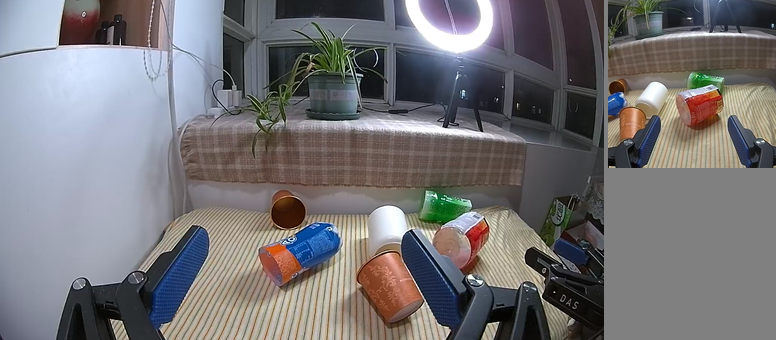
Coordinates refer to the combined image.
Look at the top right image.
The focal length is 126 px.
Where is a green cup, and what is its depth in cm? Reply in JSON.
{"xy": [706, 81], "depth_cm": 39.8}
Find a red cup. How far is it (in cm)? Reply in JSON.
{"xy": [700, 105], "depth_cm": 26.7}
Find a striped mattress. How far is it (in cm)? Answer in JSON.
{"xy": [717, 163], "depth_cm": 20.0}
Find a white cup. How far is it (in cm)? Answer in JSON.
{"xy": [653, 100], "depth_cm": 31.1}
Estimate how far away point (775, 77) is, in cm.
47.4
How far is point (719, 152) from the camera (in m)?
0.224
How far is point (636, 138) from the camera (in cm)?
8.1
